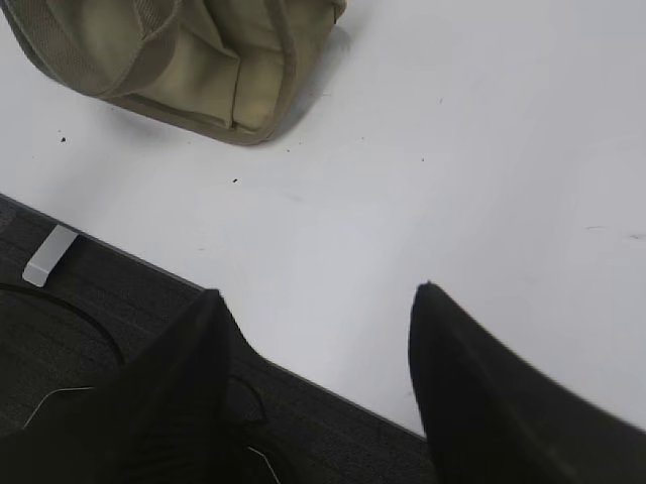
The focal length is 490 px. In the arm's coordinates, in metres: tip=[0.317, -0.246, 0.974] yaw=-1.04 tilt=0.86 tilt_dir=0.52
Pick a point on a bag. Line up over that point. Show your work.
Bag: pixel (216, 70)
Where the gripper would land: (305, 441)
Offset right in the image ~ -0.073 m
Offset up in the image ~ 0.245 m
Image right, in the arm's axes = (cos(yaw), sin(yaw)) = (cos(-1.04), sin(-1.04)) = (0.506, -0.862)
Image up, in the arm's axes = (-sin(yaw), cos(yaw)) = (0.862, 0.506)
Move = offset right * image right + offset up * image up = -0.073 * (0.506, -0.862) + 0.245 * (0.862, 0.506) = (0.174, 0.187) m
Target = tip + move = (0.317, -0.246) + (0.174, 0.187) = (0.491, -0.059) m
Length of the move = sqrt(0.174**2 + 0.187**2) = 0.255 m
Lined up already (within 0.02 m)? 0.255 >= 0.02, so no
